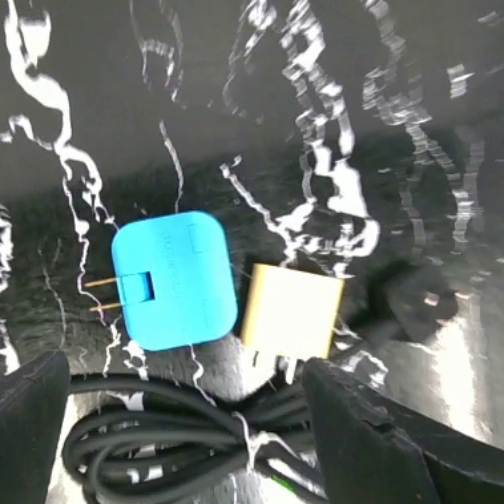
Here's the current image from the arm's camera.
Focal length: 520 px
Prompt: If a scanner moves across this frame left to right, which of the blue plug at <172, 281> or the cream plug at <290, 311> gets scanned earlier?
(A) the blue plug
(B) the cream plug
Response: A

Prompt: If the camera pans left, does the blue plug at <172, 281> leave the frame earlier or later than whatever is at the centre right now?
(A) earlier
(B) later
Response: B

